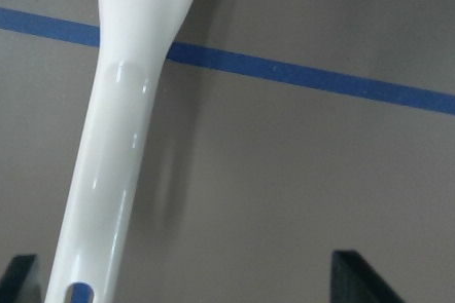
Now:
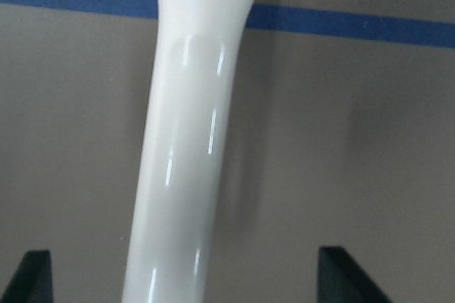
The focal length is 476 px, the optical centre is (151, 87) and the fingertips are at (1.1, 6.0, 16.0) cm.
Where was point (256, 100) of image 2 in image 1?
[184, 123]
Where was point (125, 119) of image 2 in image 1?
[71, 131]
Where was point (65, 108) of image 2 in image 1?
[21, 117]
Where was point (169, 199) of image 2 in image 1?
[95, 190]
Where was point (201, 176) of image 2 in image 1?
[123, 172]
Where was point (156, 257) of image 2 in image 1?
[82, 236]
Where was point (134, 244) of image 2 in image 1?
[64, 228]
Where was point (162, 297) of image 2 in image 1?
[83, 269]
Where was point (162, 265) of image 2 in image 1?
[86, 243]
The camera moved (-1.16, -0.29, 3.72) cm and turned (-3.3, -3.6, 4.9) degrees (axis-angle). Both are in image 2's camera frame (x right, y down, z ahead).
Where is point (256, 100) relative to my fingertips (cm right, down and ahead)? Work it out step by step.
In image 1: (184, 123)
Lens distortion: small
With the camera's turn undone = (184, 123) rotated by (3.3, 3.6, -4.9) degrees = (216, 91)
Shift in x = 216 - 256 = -40 px
Pixels from centre = 216 - 151 = 65 px
Depth = (focal length · move right - pixels from centre · move ahead) / shift = (476 · (-1.16) - 65 · 3.72) / (-40) = (-552.16 - 241.8) / (-40) = -793.96 / (-40) = 19.8 cm
Right of the camera = (x - centre x) · depth / focal length = (256 - 151) · 19.8 / 476 = 4.4 cm
Down from the camera = (y - centre y) · depth / focal length = (100 - 87) · 19.8 / 476 = 0.5 cm
From the fingertips = (right, down, depth) - fingertips = (4.4, 0.5, 19.8) - (1.1, 6.0, 16.0) = (3.3, -5.5, 3.8) cm
Between the fingers? no
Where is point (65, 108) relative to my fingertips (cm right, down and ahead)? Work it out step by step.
In image 1: (21, 117)
Lens distortion: small
With the camera's turn undone = (21, 117) rotated by (3.3, 3.6, -4.9) degrees = (55, 99)
Shift in x = 55 - 65 = -10 px
Pixels from centre = 55 - 151 = -96 px
Depth = (focal length · move right - pixels from centre · move ahead) / shift = (476 · (-1.16) - (-96) · 3.72) / (-10) = (-552.16 - (-357.12)) / (-10) = -195.04 / (-10) = 19.5 cm
Right of the camera = (x - centre x) · depth / focal length = (65 - 151) · 19.5 / 476 = -3.5 cm
Down from the camera = (y - centre y) · depth / focal length = (108 - 87) · 19.5 / 476 = 0.9 cm
From the fingertips = (right, down, depth) - fingertips = (-3.5, 0.9, 19.5) - (1.1, 6.0, 16.0) = (-4.6, -5.1, 3.5) cm
Between the fingers? no
